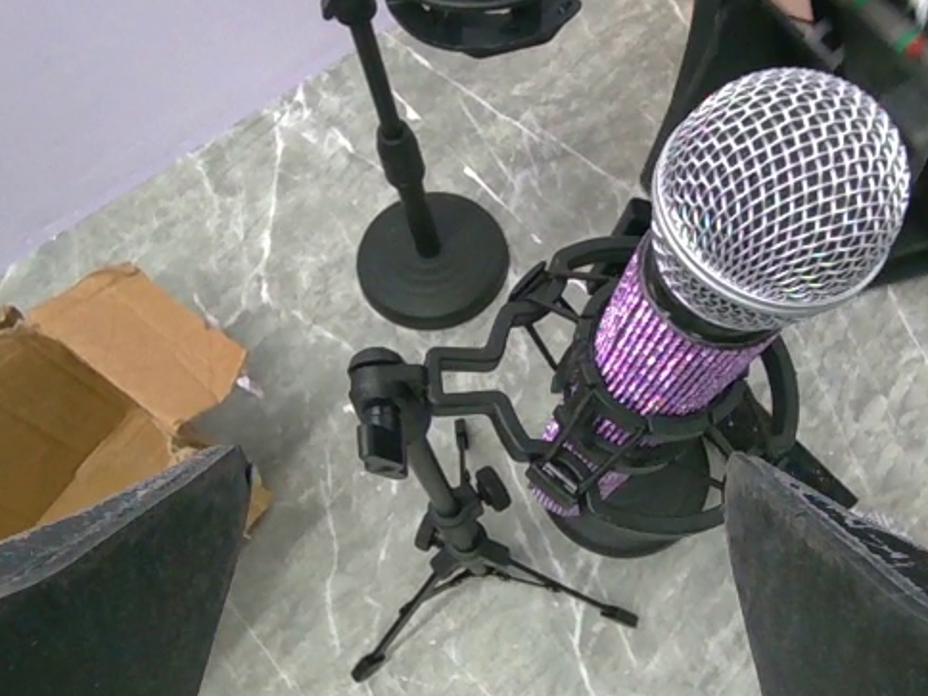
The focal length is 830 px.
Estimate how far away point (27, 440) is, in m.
0.506
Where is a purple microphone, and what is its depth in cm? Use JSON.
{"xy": [781, 167], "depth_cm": 15.6}
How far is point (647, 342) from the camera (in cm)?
21.1
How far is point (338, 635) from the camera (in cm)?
50.9
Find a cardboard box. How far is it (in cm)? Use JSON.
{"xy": [54, 417], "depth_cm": 51.5}
